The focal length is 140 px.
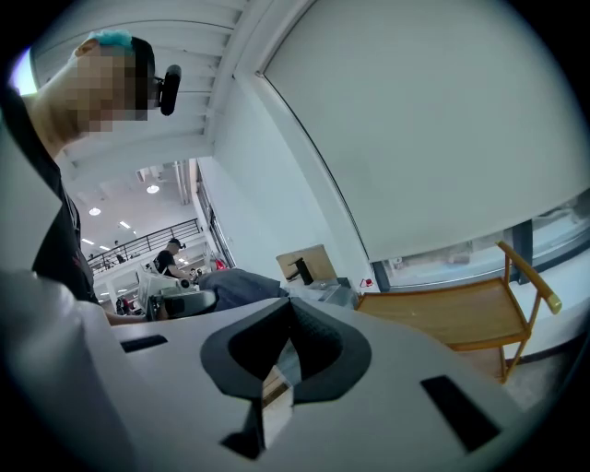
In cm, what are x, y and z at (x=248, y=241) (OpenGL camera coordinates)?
(-56.7, -11.6, -168.0)

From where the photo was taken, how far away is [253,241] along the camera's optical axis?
5.085 feet

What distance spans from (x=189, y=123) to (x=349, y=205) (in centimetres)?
218.2

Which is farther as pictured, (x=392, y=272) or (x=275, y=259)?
(x=275, y=259)

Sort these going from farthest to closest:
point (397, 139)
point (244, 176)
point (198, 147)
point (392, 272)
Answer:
point (198, 147)
point (244, 176)
point (392, 272)
point (397, 139)

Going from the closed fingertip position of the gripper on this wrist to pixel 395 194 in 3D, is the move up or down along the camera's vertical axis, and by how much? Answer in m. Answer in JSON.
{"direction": "up", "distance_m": 0.244}

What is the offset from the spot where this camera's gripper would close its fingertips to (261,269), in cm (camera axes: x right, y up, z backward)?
(-39.5, -41.6, -155.1)

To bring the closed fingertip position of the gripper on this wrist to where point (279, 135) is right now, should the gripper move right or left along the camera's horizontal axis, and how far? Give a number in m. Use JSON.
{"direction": "left", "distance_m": 0.078}

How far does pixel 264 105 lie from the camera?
2.442 ft

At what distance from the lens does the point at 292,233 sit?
3.178 ft

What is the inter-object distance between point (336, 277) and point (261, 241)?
869 mm

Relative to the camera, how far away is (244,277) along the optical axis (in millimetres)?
187

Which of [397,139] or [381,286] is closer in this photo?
[397,139]

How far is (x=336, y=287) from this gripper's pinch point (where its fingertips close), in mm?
622

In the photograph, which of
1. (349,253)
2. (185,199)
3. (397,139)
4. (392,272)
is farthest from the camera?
(185,199)

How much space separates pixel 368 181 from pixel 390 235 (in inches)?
12.74

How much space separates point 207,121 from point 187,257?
6533 mm

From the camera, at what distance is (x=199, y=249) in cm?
602.6

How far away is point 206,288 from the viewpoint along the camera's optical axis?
0.17 m

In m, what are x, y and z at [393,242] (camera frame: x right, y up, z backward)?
(0.551, -0.062, -0.674)

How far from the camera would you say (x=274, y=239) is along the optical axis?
3.874 feet

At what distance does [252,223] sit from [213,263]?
14.422ft

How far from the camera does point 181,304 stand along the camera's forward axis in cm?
15.0

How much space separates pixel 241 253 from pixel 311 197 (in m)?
1.73

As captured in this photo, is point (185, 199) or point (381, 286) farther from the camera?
point (185, 199)

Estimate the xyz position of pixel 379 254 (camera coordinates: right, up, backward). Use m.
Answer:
(0.517, -0.140, -0.757)

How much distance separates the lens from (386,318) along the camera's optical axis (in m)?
0.45
